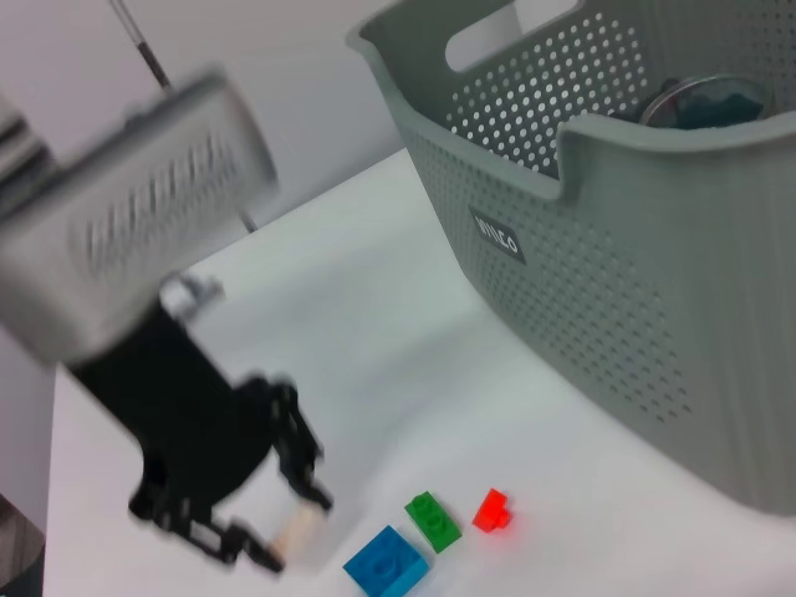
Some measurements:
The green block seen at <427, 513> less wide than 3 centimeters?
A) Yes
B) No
A) Yes
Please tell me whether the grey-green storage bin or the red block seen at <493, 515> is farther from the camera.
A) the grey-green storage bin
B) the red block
B) the red block
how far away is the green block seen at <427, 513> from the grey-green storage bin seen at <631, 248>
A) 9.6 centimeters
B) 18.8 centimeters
B) 18.8 centimeters
